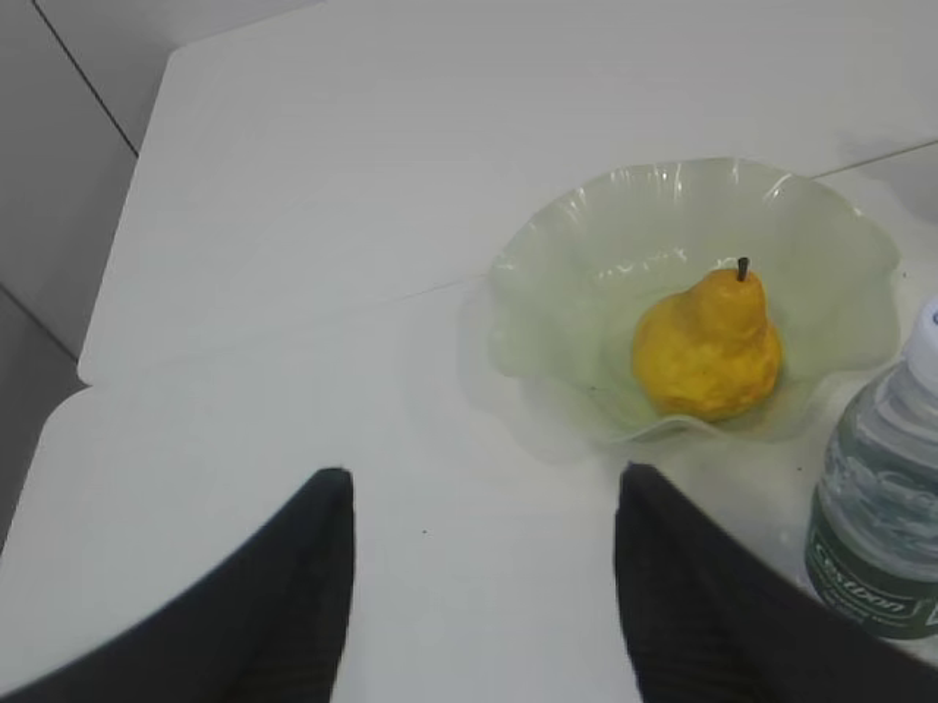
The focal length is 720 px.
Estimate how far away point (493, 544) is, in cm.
37.3
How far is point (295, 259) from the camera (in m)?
0.580
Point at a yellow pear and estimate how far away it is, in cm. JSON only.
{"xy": [708, 344], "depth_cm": 34.9}
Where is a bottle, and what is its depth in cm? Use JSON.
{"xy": [871, 552], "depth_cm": 24.4}
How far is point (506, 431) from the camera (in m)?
0.418
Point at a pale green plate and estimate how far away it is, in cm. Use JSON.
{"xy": [636, 235], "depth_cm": 47.4}
